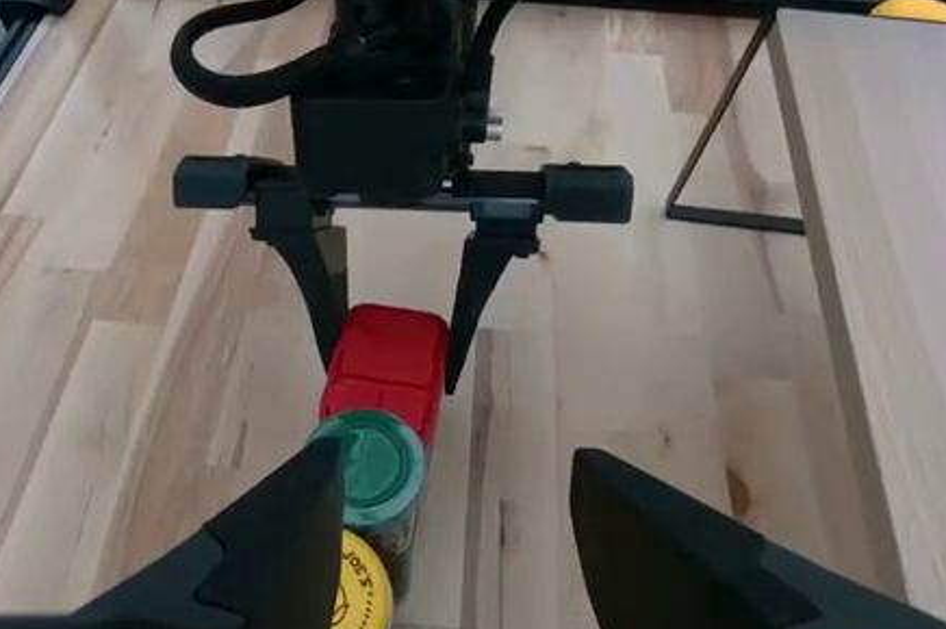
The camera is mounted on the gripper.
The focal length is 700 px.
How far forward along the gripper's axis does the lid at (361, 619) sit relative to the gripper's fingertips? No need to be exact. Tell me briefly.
Approximately 8 cm.

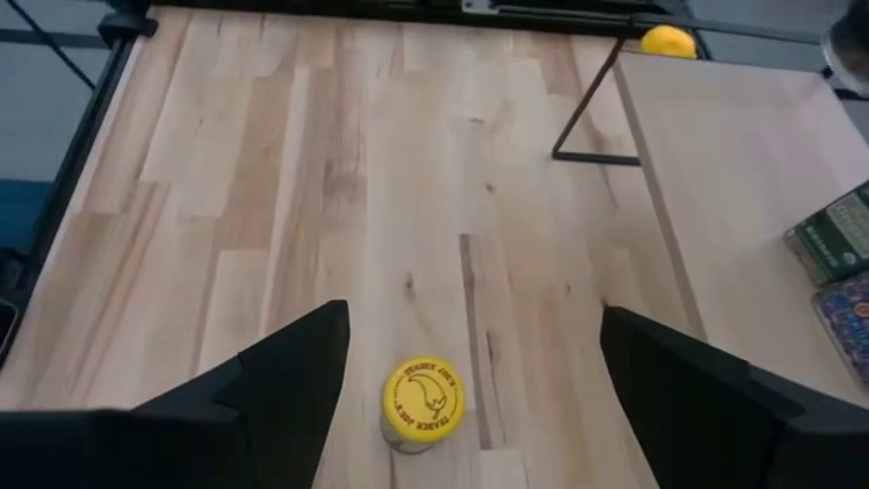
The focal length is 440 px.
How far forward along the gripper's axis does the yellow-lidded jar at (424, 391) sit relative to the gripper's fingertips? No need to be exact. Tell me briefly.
Approximately 11 cm.

